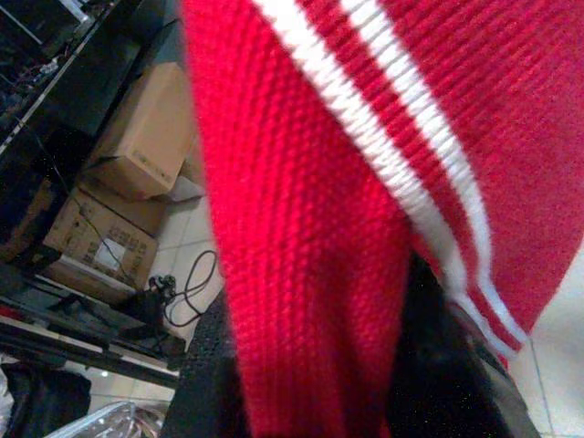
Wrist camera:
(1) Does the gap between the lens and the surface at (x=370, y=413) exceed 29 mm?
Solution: yes
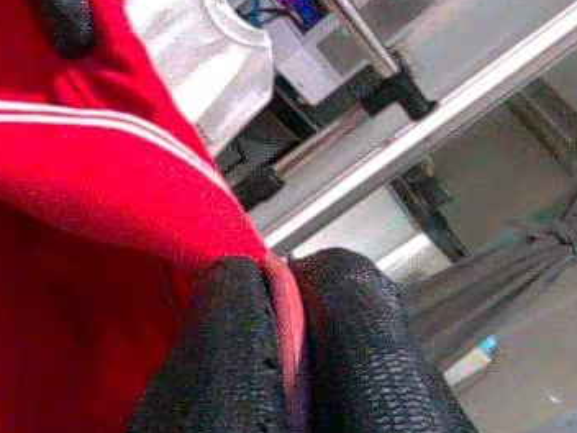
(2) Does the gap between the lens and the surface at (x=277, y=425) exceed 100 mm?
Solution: no
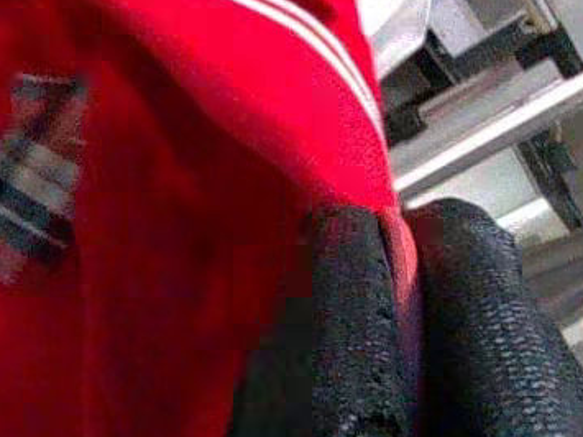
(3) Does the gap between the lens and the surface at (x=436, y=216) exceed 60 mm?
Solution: yes
